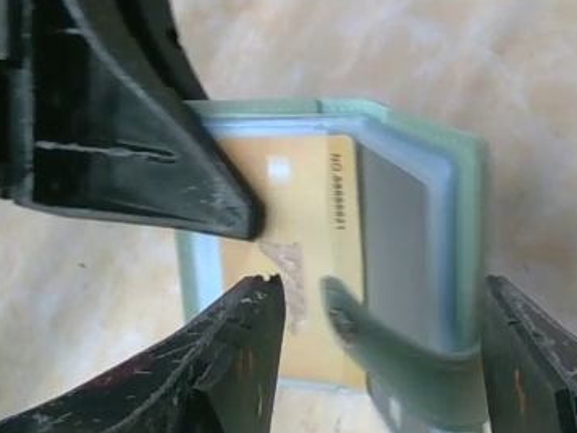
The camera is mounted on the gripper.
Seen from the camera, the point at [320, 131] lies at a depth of 0.226 m.
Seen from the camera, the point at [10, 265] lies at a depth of 0.587 m.
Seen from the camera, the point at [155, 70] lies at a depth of 0.256 m.
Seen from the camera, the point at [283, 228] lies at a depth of 0.239 m.
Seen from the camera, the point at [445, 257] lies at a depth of 0.152 m.
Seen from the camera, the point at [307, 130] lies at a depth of 0.228 m.
